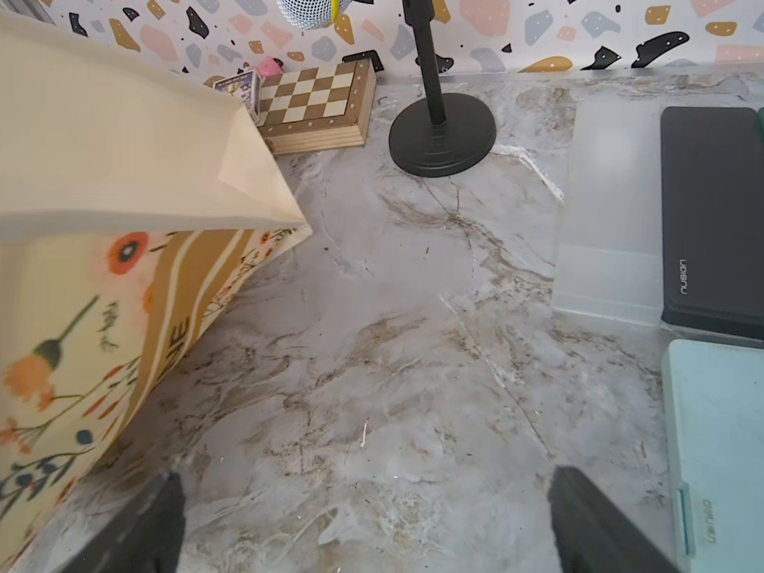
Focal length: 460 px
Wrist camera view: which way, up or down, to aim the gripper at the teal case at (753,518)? Down.
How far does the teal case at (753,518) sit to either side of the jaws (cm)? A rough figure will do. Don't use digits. Nineteen centimetres right.
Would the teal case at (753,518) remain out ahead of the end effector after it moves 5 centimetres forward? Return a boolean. True
